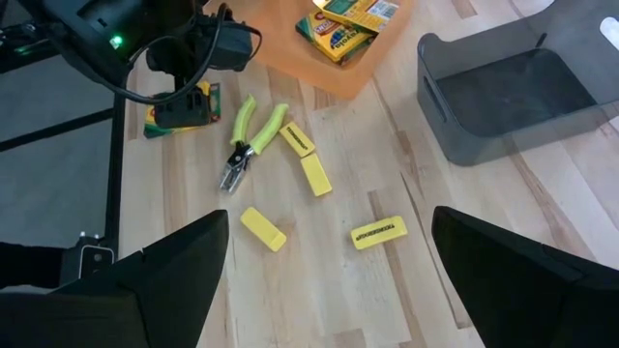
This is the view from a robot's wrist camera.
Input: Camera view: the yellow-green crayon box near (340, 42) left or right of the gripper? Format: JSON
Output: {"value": "right"}
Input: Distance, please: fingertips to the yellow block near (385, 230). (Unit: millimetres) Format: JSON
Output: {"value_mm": 238}
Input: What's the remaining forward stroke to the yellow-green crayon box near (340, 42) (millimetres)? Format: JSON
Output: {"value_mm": 375}
